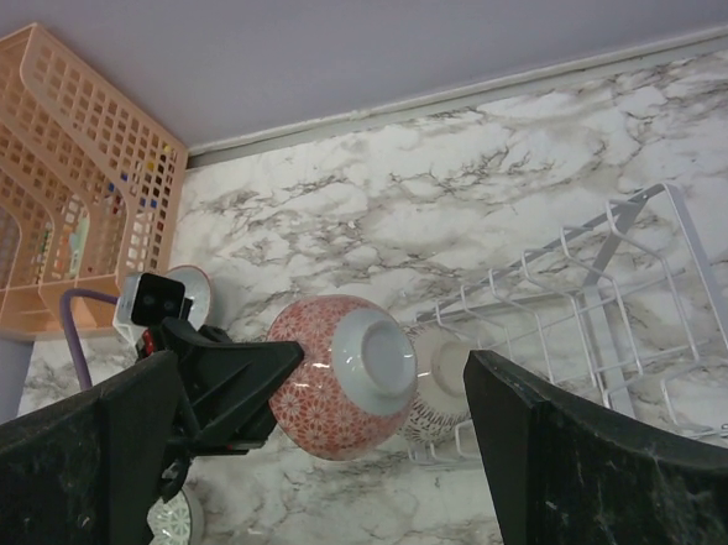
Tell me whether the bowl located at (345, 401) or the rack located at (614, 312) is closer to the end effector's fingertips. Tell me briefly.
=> It's the bowl that's closer.
